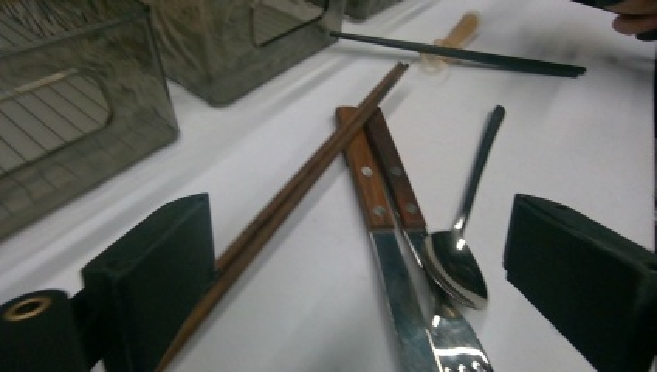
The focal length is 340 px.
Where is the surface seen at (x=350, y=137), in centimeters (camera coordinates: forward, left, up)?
(20.8, -1.4, 3.0)

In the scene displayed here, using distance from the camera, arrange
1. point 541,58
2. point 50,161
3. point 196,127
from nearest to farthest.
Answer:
point 50,161 < point 196,127 < point 541,58

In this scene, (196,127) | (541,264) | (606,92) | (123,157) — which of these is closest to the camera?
(541,264)

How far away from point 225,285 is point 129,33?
0.392 ft

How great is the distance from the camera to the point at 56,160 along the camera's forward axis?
0.496ft

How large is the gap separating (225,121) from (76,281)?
12.0 centimetres

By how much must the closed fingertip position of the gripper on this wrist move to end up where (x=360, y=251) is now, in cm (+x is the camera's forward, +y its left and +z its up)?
(5.7, -0.6, -2.6)

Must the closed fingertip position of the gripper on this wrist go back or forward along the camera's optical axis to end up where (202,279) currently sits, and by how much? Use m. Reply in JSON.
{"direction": "back", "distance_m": 0.029}

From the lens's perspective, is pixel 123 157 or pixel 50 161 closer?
pixel 50 161

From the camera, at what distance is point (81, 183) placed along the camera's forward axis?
6.57 inches

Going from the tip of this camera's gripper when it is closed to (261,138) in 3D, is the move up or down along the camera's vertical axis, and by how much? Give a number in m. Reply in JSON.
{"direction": "up", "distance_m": 0.038}

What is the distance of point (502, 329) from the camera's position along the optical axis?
0.15 meters

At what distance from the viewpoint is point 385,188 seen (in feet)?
0.63

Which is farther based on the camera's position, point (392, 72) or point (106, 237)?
point (392, 72)

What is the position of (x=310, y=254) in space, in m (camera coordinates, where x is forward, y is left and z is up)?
(0.167, 0.009, -0.034)

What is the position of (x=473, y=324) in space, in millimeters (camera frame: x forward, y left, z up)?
(153, -66, -63)

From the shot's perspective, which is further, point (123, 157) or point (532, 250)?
point (123, 157)

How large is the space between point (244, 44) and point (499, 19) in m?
0.32

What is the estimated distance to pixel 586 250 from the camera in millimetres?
68

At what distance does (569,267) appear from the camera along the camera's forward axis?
0.237ft

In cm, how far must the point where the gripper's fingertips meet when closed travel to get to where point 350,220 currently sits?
7.0

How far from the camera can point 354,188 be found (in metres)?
0.20

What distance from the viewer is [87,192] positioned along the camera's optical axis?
0.17 meters

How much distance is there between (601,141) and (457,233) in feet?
0.55

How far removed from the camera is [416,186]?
0.20 metres

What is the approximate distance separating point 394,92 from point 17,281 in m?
0.25

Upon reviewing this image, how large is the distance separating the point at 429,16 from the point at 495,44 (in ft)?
0.25
